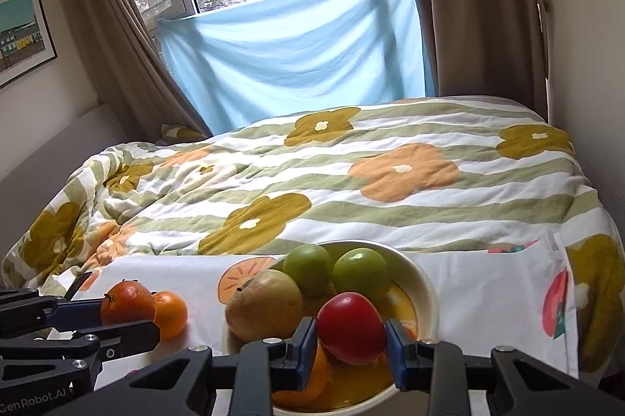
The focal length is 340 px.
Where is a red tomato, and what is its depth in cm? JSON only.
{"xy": [349, 324], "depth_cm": 13.6}
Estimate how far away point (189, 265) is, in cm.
46.0
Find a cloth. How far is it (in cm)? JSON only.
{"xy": [126, 71], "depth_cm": 137.4}
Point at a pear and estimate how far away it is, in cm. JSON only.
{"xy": [266, 308], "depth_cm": 27.6}
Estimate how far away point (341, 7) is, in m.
1.250
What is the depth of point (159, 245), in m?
0.888
